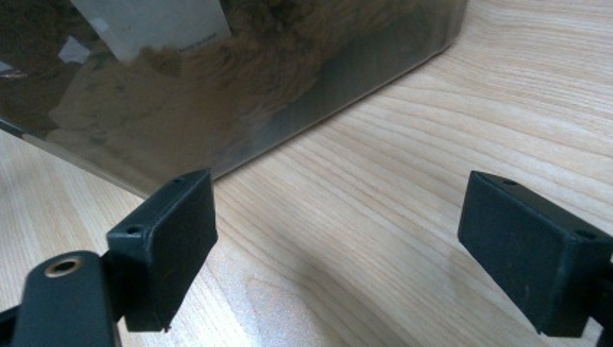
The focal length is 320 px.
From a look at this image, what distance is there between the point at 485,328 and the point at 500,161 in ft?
0.209

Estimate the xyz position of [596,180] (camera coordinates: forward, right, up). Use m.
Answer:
(0.111, 0.103, -0.002)

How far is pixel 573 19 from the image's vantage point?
152mm

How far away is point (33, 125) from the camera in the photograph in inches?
3.18

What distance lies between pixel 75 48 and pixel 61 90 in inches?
0.48

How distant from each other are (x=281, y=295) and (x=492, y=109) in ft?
0.396

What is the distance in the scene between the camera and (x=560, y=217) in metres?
0.065

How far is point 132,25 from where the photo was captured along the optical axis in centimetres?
7.5

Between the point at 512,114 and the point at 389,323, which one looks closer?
the point at 389,323

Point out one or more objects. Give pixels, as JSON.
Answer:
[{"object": "clear storage box", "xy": [252, 71]}]

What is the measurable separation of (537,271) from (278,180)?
0.351 ft

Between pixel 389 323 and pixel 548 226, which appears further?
pixel 389 323

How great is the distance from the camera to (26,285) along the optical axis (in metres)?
0.054

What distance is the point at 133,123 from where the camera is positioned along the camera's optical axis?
0.362 ft

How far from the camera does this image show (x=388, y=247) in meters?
0.120

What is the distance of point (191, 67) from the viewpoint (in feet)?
0.295

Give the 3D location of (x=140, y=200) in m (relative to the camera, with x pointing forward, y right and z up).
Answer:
(0.166, -0.088, -0.014)
